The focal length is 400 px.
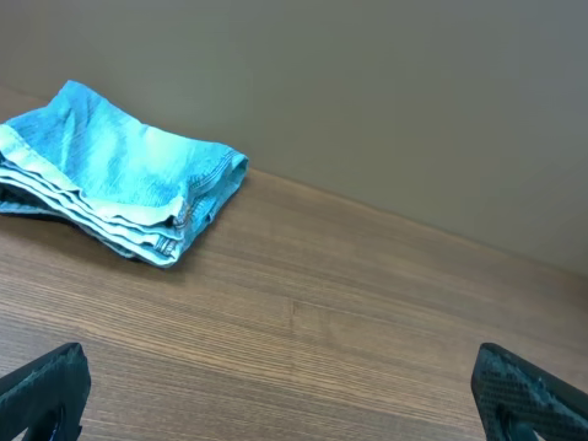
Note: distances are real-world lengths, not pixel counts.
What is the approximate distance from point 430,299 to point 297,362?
22.4 centimetres

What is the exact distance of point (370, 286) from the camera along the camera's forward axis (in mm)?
458

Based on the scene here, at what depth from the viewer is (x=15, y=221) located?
1.118 ft

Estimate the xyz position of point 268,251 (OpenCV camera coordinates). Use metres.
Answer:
(-0.029, 0.034, 0.443)

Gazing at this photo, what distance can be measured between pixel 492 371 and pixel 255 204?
1.469 ft

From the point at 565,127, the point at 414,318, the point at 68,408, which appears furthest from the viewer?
the point at 565,127

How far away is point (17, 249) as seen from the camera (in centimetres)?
31.6

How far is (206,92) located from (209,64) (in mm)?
38

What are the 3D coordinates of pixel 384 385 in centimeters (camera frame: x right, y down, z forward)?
(7.7, 14.0, 34.0)

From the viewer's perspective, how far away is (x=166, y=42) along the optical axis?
51.3 cm

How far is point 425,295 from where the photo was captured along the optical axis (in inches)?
19.11

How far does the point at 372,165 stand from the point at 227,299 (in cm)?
34.3

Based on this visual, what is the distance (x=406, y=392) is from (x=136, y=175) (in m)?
0.348

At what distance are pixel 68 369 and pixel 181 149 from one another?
46.3 centimetres

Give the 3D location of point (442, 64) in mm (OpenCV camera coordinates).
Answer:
(195, -205, 526)

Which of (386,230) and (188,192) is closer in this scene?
(188,192)

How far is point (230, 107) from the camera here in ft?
1.841

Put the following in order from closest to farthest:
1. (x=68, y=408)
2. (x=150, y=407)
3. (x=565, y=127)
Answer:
(x=68, y=408), (x=150, y=407), (x=565, y=127)

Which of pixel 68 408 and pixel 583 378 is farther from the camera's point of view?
pixel 583 378

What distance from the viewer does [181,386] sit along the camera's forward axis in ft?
0.887

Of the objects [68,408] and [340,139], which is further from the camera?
[340,139]

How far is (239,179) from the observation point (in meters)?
0.543

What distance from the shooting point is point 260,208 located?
518 mm
